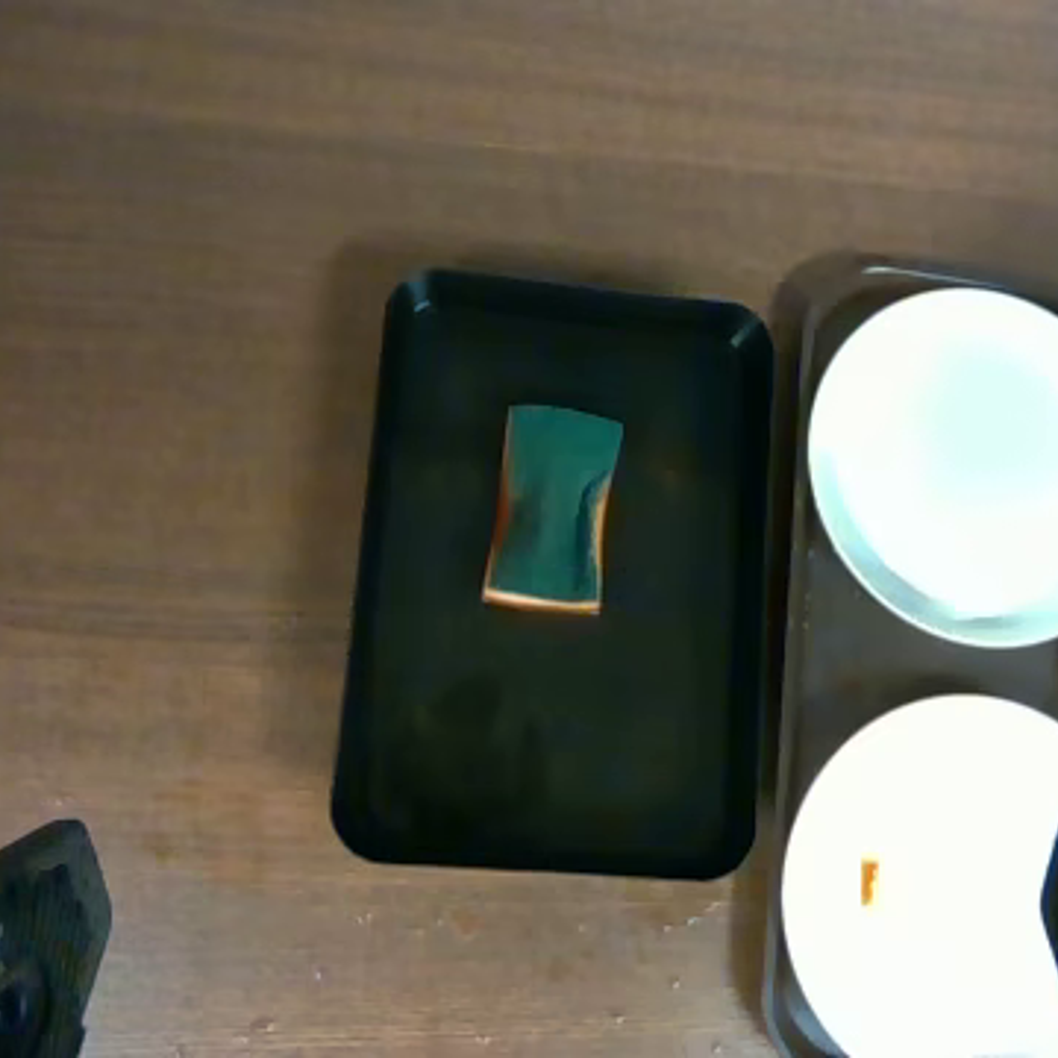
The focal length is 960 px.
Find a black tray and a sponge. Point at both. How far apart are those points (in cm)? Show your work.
Black tray: pixel (551, 750), depth ≈ 45.9 cm
Sponge: pixel (562, 442), depth ≈ 46.2 cm
Offset across the image ≈ 14.8 cm
Depth offset = 46.2 − 45.9 = 0.3 cm
Total distance = √(offset across the image² + depth offset²) = √(14.8² + 0.3²) = 14.8 cm
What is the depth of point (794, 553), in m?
0.488
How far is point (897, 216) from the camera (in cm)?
53.6
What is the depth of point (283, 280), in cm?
48.6
